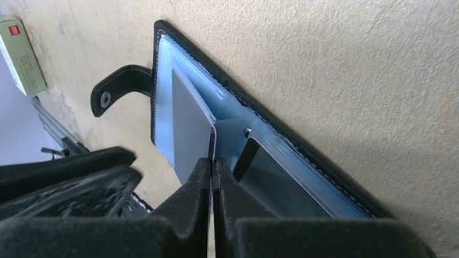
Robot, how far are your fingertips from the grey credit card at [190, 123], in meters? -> I estimate 0.025 m.
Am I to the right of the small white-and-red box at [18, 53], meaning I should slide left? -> Yes
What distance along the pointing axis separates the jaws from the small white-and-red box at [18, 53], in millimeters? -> Looks like 288 mm.
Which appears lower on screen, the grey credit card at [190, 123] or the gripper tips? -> The gripper tips are lower in the camera image.
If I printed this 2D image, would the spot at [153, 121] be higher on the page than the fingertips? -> Yes.
